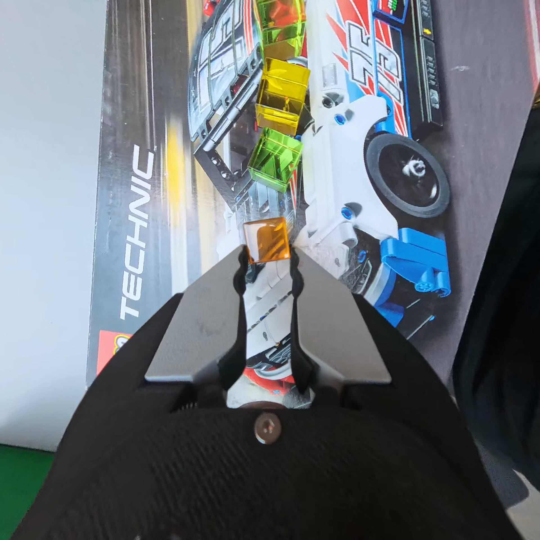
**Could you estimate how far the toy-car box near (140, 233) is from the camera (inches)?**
6.1

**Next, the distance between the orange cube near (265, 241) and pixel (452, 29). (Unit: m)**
0.167

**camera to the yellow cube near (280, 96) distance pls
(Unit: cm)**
13.1

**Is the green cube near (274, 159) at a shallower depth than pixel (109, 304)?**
Yes.

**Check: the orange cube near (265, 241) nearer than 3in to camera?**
No.

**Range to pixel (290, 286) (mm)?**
159

